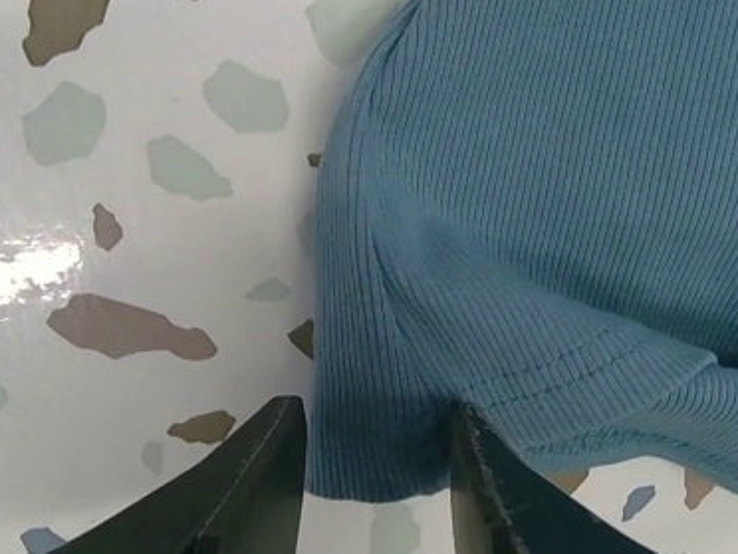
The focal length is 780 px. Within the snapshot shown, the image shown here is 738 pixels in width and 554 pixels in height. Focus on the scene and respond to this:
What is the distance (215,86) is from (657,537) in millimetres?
158

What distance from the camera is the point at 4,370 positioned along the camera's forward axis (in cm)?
15.2

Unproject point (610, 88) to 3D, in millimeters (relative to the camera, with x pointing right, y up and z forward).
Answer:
(47, 37, 147)

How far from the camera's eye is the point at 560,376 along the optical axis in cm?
14.4

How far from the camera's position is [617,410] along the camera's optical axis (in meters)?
0.145

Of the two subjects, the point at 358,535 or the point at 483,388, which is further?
the point at 358,535

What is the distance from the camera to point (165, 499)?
9.5cm

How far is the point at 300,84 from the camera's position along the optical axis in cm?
14.4

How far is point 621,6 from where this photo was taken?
0.466 ft

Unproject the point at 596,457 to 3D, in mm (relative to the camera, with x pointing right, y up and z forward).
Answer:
(51, -40, 170)

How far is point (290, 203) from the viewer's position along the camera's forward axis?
0.497ft

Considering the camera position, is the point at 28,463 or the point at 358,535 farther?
the point at 358,535

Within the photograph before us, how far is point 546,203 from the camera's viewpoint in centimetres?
15.3

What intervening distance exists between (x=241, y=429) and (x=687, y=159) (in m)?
0.100

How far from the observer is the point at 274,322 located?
159 mm

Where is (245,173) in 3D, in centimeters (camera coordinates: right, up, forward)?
(-2.3, 1.9, 14.8)

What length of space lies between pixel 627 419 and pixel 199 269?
0.300 feet

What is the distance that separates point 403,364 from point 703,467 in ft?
0.276

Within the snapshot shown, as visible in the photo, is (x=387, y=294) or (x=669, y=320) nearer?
(x=387, y=294)

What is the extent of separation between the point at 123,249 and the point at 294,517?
6.0 centimetres

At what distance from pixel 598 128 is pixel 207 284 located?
8.3cm
